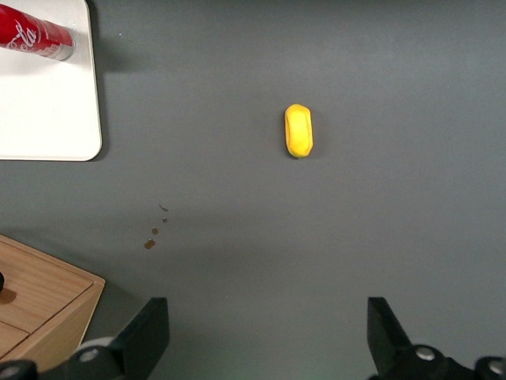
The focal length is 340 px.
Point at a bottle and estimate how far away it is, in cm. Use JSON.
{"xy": [26, 33], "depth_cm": 44.0}
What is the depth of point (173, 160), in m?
0.574
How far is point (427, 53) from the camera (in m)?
0.538
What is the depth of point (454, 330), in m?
0.645
